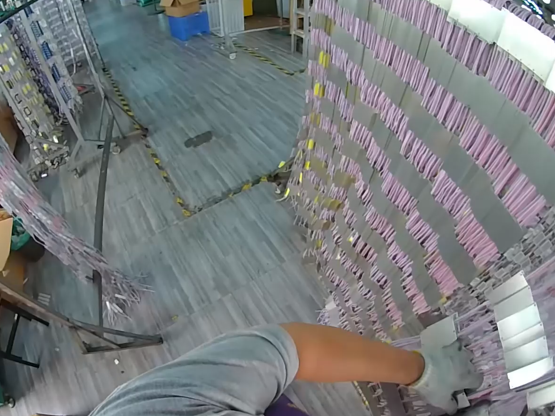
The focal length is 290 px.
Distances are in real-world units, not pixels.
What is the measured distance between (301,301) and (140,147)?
67.72 inches

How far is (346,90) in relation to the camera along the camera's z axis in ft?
3.179

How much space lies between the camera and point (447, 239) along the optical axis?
61.6cm

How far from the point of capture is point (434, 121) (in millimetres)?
607

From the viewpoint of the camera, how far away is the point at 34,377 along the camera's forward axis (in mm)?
991

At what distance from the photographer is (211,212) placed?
6.149 feet

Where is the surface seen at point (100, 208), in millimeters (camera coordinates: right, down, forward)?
(-985, -19, 1416)

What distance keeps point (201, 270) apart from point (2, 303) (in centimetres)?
113.8

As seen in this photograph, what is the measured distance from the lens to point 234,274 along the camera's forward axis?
1.588 meters

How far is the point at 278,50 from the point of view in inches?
126.15

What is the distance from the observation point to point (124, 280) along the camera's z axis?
1.353m

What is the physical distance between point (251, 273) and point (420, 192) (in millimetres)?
1085

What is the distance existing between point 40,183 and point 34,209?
5.043ft

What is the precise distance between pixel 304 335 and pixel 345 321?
42.77 inches

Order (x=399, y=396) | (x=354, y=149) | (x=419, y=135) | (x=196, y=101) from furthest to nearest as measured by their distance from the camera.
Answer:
1. (x=196, y=101)
2. (x=354, y=149)
3. (x=419, y=135)
4. (x=399, y=396)

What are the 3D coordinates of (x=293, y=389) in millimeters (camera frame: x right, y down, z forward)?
(101, 852, 1190)

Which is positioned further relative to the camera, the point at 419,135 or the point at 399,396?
the point at 419,135

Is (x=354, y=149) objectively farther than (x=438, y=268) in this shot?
Yes

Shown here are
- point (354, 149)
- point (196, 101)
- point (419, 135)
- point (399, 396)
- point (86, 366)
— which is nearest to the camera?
point (399, 396)

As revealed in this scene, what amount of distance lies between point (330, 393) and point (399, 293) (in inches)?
28.36

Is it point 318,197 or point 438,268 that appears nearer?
point 438,268

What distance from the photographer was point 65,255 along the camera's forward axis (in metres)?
0.983

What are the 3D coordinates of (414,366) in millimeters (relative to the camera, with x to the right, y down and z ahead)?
(206, 217, 339)
